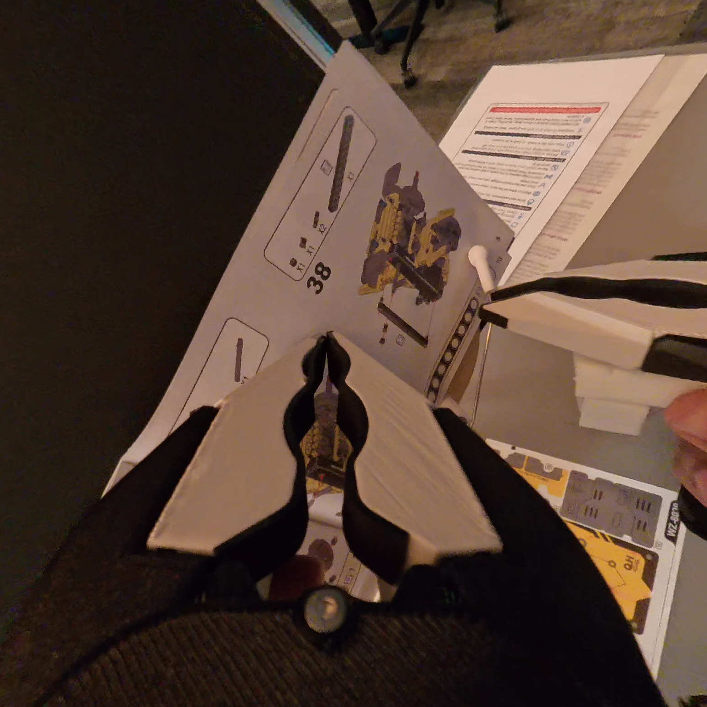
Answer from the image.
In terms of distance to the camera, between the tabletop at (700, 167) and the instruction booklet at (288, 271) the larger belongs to the tabletop.
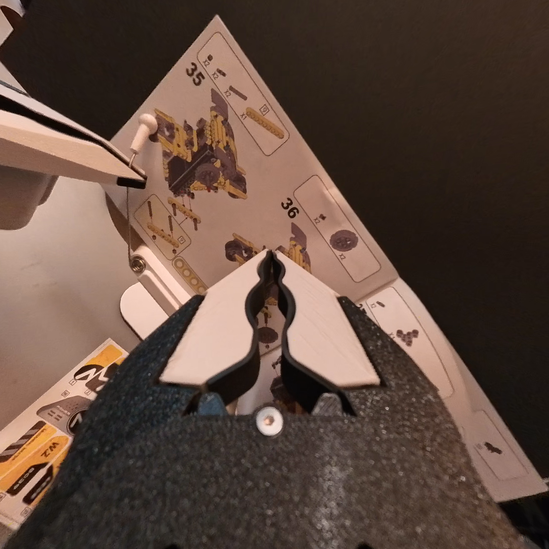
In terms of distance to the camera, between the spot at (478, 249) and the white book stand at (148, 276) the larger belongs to the white book stand at (148, 276).
